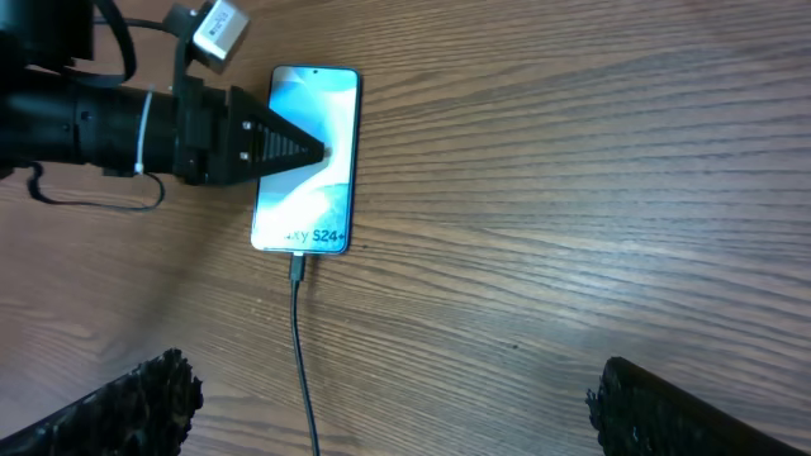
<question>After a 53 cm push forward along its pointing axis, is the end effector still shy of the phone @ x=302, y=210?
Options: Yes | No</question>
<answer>No</answer>
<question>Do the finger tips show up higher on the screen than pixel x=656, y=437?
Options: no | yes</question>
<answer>yes</answer>
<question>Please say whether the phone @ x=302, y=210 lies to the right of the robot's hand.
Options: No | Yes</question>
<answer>No</answer>
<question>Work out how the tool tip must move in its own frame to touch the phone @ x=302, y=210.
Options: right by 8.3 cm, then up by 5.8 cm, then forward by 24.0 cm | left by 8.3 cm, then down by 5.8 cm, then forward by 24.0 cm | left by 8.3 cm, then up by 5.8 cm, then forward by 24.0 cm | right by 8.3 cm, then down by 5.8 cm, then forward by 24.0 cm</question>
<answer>left by 8.3 cm, then down by 5.8 cm, then forward by 24.0 cm</answer>
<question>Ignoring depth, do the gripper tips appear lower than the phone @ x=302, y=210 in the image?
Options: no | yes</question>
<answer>yes</answer>
